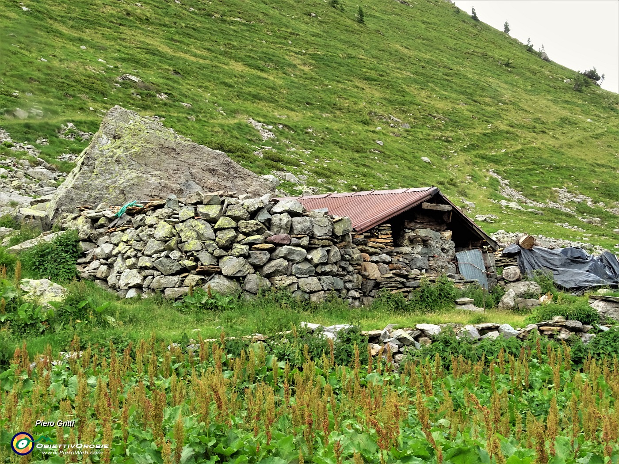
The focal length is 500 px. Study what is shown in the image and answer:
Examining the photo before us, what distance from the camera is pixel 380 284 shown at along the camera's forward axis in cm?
1548

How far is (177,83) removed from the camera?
4150cm

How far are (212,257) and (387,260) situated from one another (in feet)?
18.5

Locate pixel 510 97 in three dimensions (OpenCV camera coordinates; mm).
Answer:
(29543, -19749, 73250)

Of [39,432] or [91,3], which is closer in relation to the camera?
[39,432]

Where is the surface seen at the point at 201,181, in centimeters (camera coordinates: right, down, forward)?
(-406, -190, 1877)

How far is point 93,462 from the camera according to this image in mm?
4789

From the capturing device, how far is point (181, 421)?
181 inches

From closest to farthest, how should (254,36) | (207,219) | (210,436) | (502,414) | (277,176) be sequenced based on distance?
(210,436)
(502,414)
(207,219)
(277,176)
(254,36)

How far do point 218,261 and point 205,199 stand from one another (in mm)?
1904

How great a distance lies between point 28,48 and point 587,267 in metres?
37.9

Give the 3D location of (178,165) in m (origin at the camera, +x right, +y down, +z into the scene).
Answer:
(-4.88, -2.49, 18.58)

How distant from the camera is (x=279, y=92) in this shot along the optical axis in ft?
163

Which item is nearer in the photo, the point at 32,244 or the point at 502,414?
the point at 502,414

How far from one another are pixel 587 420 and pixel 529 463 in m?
1.39

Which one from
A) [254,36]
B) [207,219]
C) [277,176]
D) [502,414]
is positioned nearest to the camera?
[502,414]

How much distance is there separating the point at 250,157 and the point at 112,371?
27.3m

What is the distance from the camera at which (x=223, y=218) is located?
13578 mm

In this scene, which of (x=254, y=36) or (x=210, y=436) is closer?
(x=210, y=436)

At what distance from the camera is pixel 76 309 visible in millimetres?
10531

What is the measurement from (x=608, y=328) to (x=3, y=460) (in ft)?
39.5

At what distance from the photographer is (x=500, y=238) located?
28.9 metres

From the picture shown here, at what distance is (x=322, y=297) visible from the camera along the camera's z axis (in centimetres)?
1364
